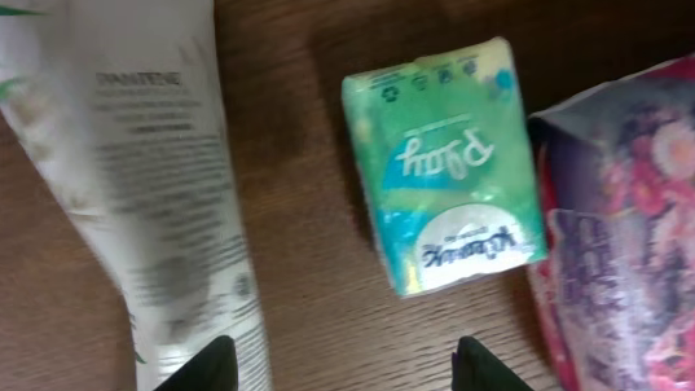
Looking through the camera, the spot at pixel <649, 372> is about 0.114 m away.
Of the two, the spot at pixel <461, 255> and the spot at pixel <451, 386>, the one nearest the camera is the spot at pixel <461, 255>.
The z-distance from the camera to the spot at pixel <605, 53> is 0.166 m.
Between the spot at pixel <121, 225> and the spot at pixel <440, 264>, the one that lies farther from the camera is the spot at pixel <440, 264>.
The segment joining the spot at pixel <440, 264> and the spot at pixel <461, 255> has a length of 0.007 m.
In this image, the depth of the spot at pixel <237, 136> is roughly 0.155 m.
